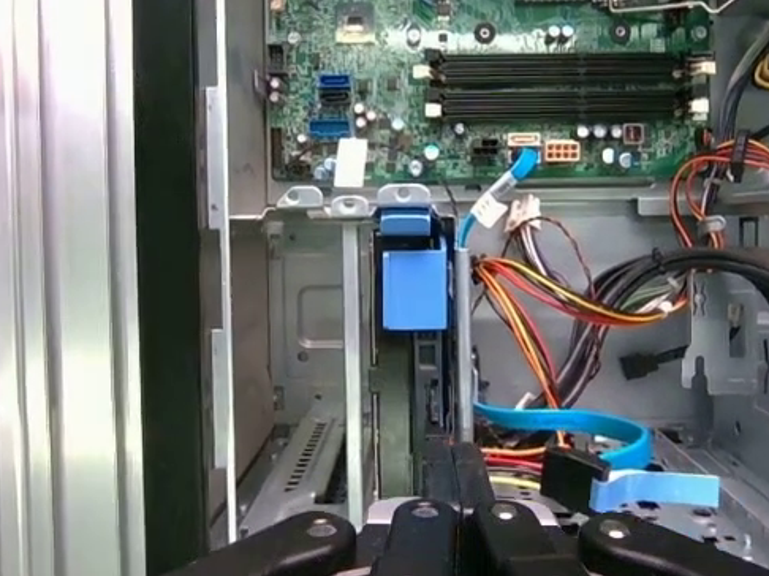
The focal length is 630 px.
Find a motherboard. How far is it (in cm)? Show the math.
Position in the image: (464, 19)
Edges: (269, 13), (709, 13)
Size in pixels = 709 − 269 = 440 px
Actual size ≈ 24.3 cm
Depth = focal length × actual size / size in pixels = 630 × 24.3 / 440 = 34.8 cm
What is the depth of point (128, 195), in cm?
36.8
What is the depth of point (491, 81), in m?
0.340
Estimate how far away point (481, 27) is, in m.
0.344
